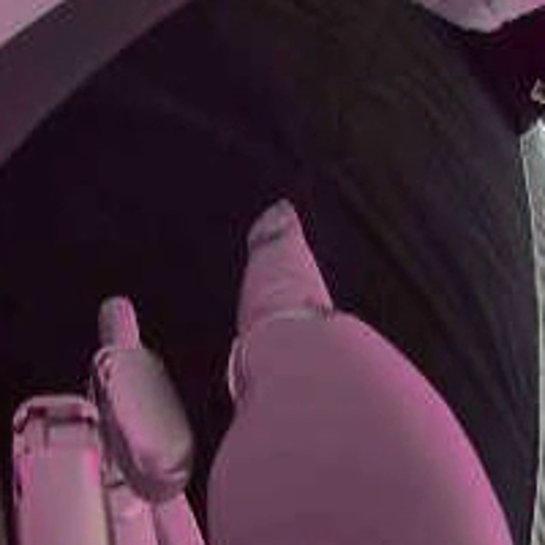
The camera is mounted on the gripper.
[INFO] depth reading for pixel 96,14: 27 cm
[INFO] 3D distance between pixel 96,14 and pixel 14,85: 9 cm
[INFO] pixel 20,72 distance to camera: 22 cm
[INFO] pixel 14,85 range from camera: 22 cm
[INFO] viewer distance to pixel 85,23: 27 cm
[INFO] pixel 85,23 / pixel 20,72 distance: 7 cm
